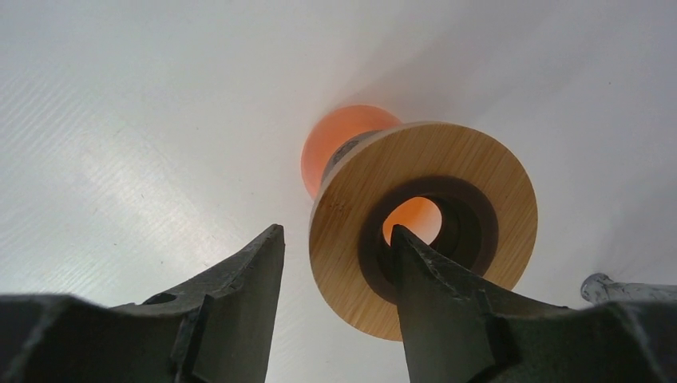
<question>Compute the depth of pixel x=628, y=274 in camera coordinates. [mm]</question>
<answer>about 353 mm</answer>
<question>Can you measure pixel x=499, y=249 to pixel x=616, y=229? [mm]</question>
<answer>about 274 mm</answer>
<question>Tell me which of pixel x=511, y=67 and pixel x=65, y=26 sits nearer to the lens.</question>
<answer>pixel x=65, y=26</answer>
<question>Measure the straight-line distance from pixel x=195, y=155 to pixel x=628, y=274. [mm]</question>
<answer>about 433 mm</answer>
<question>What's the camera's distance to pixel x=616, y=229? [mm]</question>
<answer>about 334 mm</answer>
